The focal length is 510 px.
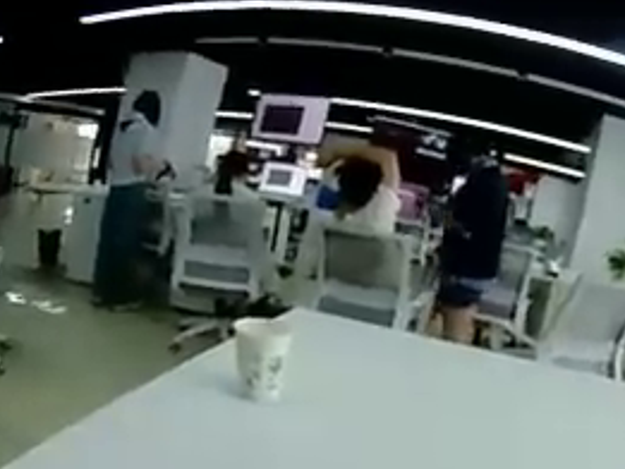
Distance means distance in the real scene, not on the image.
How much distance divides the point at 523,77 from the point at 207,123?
3.584 m

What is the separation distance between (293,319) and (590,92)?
4858 mm

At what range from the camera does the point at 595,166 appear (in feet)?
15.211

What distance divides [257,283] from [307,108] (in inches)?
50.09

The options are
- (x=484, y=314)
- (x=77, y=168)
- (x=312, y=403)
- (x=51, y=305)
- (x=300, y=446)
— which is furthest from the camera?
(x=77, y=168)

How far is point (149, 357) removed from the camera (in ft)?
8.471

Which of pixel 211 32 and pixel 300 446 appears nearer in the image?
pixel 300 446

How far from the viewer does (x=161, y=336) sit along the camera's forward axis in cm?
295.6

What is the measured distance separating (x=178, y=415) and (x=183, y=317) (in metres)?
2.987

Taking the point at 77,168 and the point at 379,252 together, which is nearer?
the point at 379,252

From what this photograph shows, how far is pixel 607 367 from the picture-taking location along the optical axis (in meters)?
1.904

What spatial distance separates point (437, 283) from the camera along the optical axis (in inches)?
102.30

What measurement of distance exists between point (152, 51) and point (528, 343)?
531.2 centimetres

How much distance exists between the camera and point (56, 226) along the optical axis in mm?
4166

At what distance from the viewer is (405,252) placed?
2.135 m

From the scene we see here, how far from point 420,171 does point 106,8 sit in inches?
139.51

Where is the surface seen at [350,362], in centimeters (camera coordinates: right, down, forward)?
(5.6, 19.2, 74.5)

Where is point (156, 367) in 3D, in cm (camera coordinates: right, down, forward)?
(-82.7, 62.2, 246.5)

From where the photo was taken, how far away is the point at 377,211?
2.153 metres

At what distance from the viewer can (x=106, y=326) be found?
118.11 inches

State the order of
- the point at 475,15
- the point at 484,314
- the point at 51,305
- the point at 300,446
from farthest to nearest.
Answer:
the point at 475,15 → the point at 51,305 → the point at 484,314 → the point at 300,446

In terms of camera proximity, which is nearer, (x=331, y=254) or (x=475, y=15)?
(x=331, y=254)

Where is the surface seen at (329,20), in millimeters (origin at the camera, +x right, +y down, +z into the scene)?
(32, -2226, 4971)
